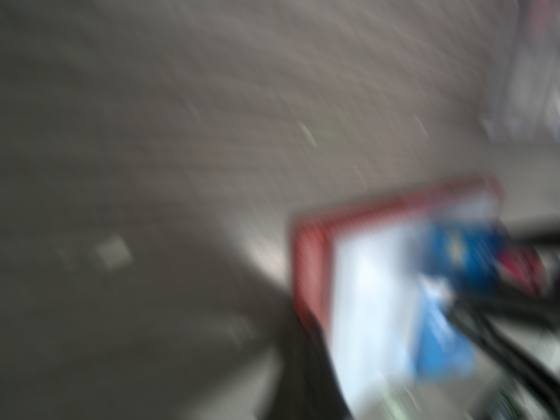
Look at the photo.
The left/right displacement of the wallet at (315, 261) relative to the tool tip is 7mm right.
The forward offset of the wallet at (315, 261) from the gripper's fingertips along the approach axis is 9mm.
